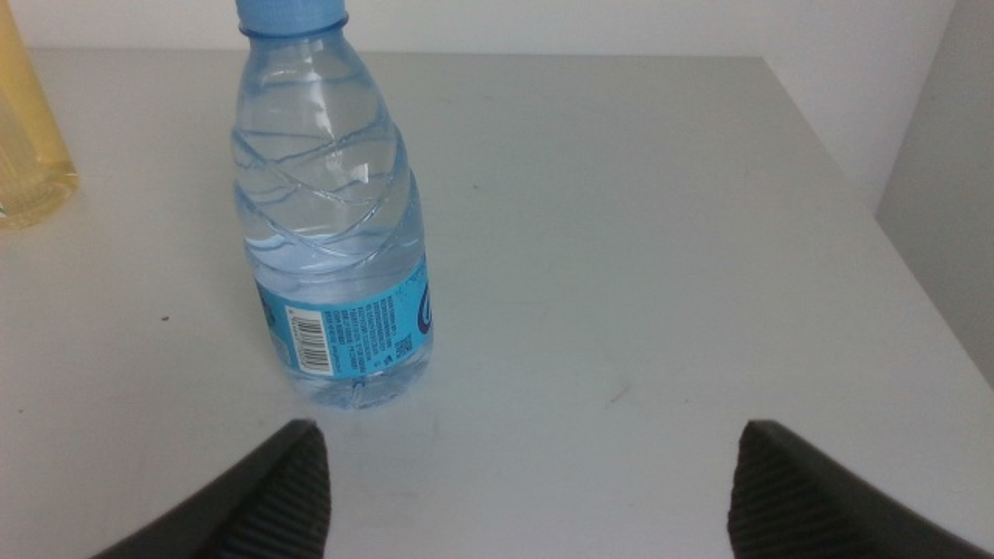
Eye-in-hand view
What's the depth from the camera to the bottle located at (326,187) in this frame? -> I'd estimate 9 in.
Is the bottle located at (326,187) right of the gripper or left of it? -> Left, that's it.
